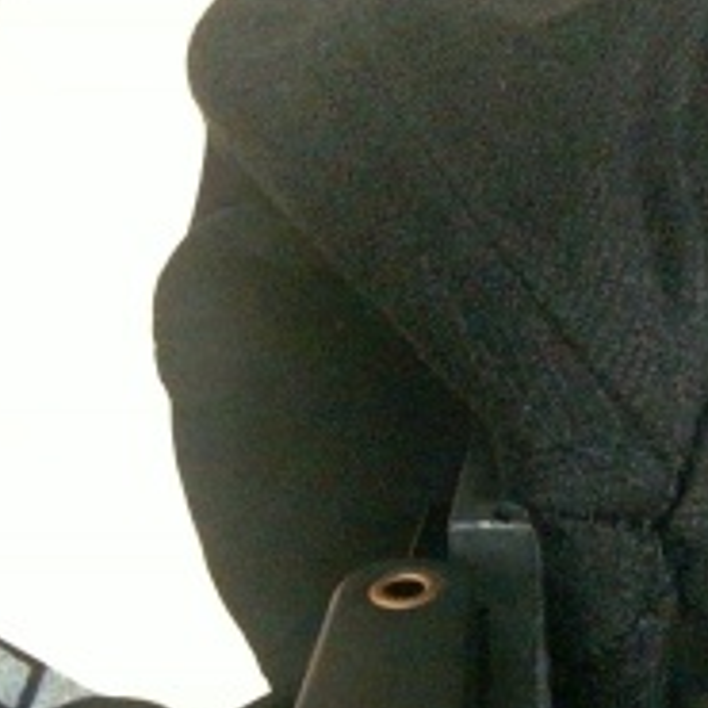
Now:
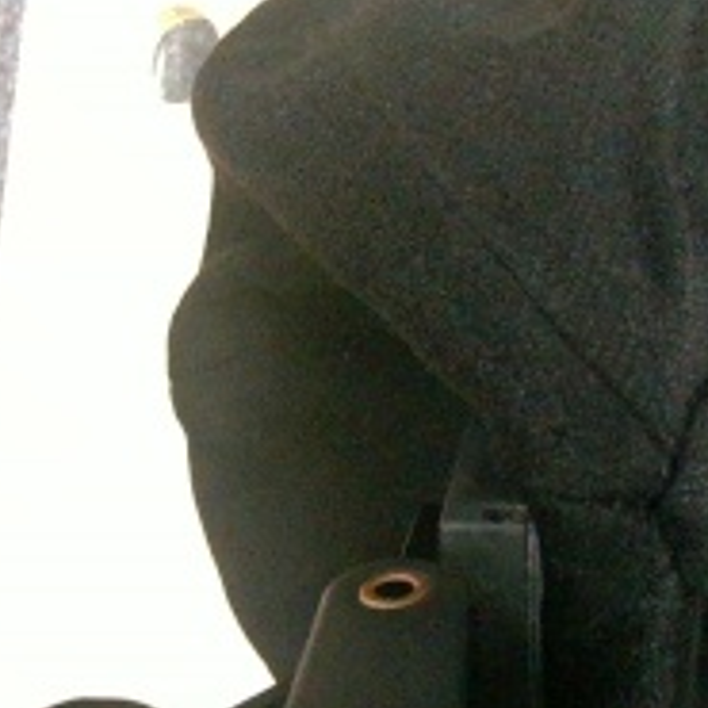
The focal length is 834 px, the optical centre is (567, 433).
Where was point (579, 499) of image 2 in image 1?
moved
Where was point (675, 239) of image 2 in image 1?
moved
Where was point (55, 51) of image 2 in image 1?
out of view
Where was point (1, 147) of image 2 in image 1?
out of view
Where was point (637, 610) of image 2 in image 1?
moved
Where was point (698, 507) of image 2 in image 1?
moved
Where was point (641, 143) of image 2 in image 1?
moved
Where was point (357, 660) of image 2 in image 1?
on the gripper
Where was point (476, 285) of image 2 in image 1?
moved
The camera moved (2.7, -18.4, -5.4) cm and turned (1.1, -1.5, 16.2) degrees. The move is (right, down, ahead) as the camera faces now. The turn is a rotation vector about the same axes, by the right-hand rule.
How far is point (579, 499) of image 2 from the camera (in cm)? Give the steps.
Same point in image 1: it moved, so can't triangulate
Depth by eye ≈ 8.4 cm
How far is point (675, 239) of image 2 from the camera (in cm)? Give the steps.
Same point in image 1: it moved, so can't triangulate
Depth by eye ≈ 8.9 cm
